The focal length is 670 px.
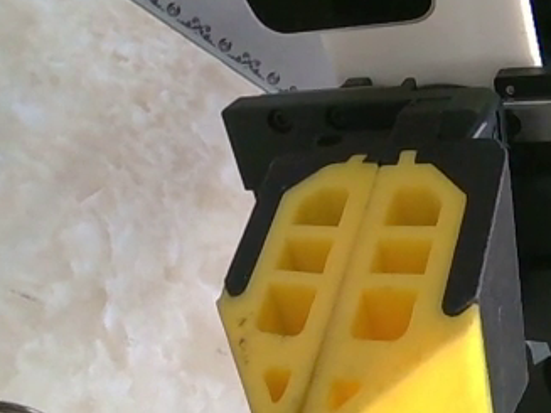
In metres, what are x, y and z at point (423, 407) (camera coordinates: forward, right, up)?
(0.105, 0.024, -0.033)

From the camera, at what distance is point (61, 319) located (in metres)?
0.366

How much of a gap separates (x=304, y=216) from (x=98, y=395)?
0.828 ft

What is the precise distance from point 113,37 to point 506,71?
440 mm

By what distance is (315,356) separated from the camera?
112mm

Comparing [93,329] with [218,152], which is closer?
[93,329]

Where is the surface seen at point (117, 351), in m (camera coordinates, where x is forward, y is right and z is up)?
(0.372, -0.085, -0.079)

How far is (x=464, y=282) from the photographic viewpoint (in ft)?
0.355

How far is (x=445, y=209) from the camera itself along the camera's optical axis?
120 millimetres

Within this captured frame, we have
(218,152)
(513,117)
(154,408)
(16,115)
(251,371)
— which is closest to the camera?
(251,371)

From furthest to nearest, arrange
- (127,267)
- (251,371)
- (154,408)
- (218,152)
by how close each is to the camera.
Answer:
(218,152), (127,267), (154,408), (251,371)

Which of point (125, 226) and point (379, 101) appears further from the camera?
point (125, 226)

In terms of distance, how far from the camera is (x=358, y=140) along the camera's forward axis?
0.491 ft

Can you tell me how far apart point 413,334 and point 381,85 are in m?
0.081

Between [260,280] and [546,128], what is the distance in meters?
0.074

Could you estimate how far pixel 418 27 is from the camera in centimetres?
15.5

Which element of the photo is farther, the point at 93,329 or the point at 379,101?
the point at 93,329

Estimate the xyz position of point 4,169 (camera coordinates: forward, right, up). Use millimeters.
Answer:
(407, -156, 21)

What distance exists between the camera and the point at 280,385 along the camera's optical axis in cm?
11.5

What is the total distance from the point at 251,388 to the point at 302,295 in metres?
0.020

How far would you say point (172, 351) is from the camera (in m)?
0.392

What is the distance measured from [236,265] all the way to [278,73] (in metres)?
0.597

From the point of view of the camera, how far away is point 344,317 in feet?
0.375
